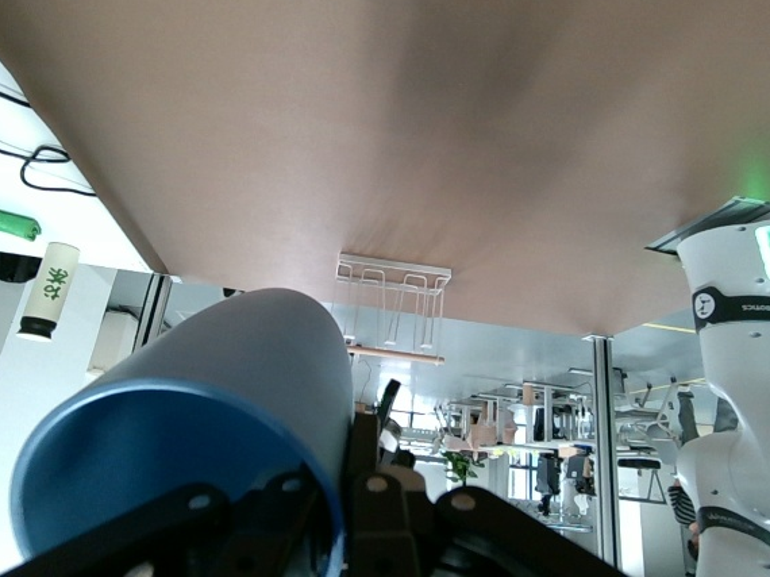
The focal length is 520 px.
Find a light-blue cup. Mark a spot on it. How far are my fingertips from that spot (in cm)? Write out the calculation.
Where the fingertips would meet: at (349, 445), depth: about 16.4 cm
Light-blue cup: at (238, 397), depth: about 11.6 cm
Ahead = object depth - fingertip depth = 11.6 - 16.4 = -4.8 cm
Right of the fingertips: about -2.2 cm
Down from the fingertips: about -2.8 cm
Total distance = sqrt(ahead^2 + right^2 + down^2) = sqrt((-4.8)^2 + (-2.2)^2 + (-2.8)^2) = 6.0 cm
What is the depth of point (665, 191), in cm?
70.5
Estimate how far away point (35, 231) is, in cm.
104.4
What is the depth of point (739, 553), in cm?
66.9
